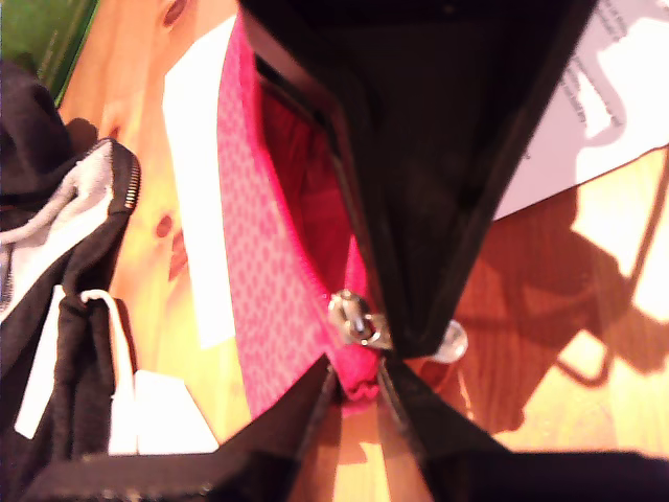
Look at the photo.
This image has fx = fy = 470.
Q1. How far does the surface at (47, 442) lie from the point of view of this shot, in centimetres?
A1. Approx. 28.5 cm

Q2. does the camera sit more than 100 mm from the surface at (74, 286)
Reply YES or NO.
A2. YES

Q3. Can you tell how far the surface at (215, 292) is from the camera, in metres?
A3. Approx. 0.272 m

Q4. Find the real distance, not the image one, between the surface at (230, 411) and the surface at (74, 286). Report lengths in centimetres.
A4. Approx. 13.5 cm

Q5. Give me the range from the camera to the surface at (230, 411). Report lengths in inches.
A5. Approx. 9.7 in

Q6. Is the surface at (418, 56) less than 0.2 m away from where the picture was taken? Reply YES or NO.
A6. YES

